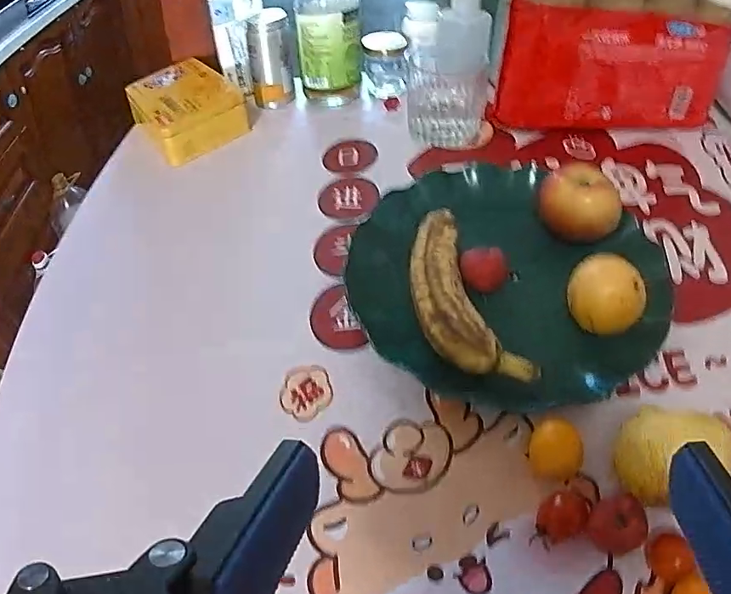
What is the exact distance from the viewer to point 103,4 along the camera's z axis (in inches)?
61.77

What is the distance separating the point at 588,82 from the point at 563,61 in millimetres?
40

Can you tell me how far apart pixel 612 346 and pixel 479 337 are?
9.5cm

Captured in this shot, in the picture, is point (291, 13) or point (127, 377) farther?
point (291, 13)

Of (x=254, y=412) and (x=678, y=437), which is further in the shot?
(x=254, y=412)

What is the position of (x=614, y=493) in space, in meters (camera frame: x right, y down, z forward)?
(0.143, 0.118, 0.268)

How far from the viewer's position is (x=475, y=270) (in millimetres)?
354

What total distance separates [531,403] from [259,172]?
1.159 ft

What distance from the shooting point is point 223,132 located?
54.5cm

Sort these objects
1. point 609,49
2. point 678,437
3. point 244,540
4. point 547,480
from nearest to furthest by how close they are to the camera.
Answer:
point 244,540 → point 678,437 → point 547,480 → point 609,49

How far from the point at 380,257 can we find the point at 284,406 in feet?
0.428

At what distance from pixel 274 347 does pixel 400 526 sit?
15.3 centimetres

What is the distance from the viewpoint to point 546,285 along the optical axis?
1.211 ft

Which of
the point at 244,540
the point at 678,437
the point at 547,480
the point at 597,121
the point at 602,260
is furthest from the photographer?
the point at 597,121

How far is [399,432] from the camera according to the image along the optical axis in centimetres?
31.4

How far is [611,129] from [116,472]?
584 millimetres

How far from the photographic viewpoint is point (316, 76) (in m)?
0.558

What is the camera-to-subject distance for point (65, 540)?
27.9cm

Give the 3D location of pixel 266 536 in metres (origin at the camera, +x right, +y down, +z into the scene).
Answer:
(-0.021, 0.045, 0.091)

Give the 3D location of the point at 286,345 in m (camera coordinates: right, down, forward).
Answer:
(-0.056, 0.033, 0.366)

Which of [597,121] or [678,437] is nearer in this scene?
[678,437]

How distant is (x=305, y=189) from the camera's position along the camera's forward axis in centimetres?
48.2

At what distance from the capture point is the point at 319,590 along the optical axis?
0.832 ft
